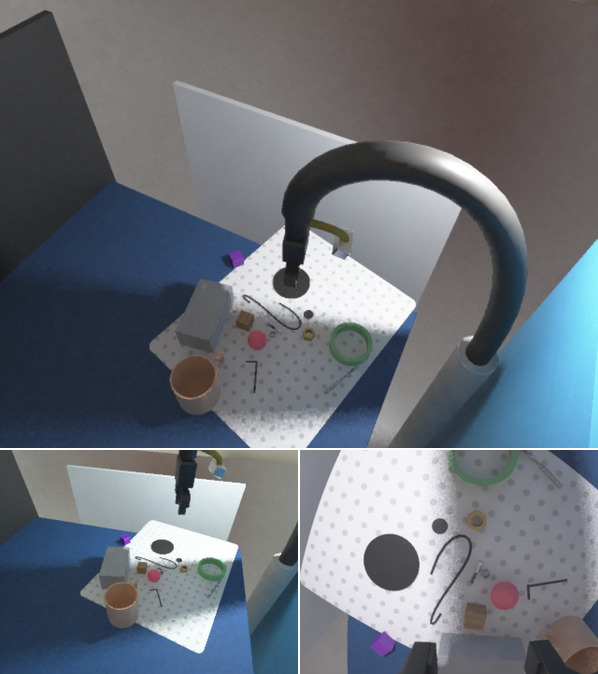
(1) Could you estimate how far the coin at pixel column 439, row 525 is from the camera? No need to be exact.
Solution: about 32 centimetres
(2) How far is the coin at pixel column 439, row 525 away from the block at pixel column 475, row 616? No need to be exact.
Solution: about 14 centimetres
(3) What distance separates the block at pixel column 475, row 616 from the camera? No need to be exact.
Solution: about 33 centimetres
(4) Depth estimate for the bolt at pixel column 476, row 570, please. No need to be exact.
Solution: about 33 centimetres
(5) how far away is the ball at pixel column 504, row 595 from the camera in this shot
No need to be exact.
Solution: about 31 centimetres
